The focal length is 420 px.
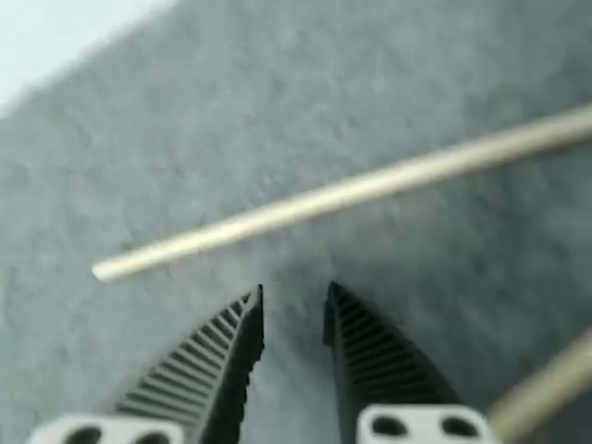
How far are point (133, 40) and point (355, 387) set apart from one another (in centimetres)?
17.5

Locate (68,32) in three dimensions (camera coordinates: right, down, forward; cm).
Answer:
(-9.9, -8.4, 19.2)

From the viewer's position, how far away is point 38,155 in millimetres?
207

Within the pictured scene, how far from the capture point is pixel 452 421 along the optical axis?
0.071 meters

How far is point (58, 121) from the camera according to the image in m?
0.202

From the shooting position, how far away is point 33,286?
8.11 inches

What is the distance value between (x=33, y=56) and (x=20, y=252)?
0.096 meters

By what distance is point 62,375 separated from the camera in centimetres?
19.7

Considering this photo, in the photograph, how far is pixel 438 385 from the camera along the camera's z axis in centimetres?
8.1

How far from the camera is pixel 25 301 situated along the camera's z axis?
20.8 cm

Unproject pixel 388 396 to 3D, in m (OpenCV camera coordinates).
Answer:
(0.019, 0.034, 0.080)

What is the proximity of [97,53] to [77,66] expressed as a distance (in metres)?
0.013

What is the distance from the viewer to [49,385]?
201mm

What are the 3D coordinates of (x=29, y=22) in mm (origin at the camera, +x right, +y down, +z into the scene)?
(-116, -88, 189)

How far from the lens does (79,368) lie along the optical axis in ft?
0.633
